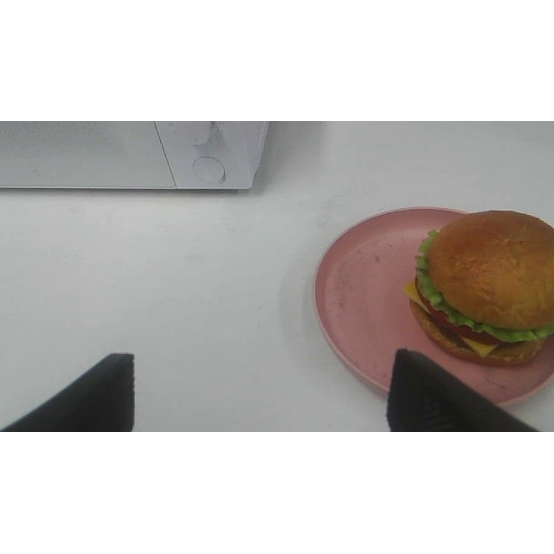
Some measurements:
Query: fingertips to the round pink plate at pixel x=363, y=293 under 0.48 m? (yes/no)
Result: yes
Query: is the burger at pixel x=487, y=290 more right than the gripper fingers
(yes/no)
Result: yes
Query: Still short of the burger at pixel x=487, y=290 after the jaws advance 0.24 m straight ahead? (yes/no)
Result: no
